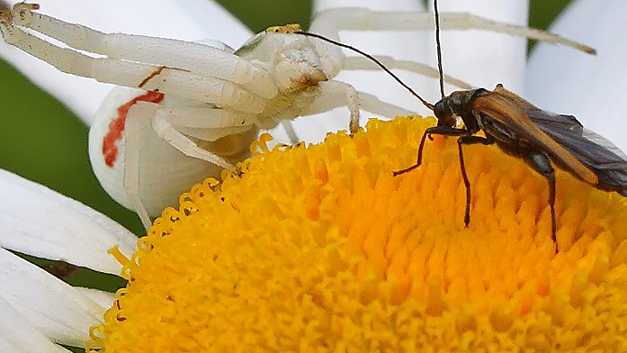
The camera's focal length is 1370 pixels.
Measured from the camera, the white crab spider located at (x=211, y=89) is 4.6 centimeters away.
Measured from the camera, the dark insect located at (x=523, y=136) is 3.9 centimeters away.
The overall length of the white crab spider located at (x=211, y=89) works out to 1.9 centimeters.
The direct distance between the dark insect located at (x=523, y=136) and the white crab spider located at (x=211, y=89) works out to 1.2 centimeters.
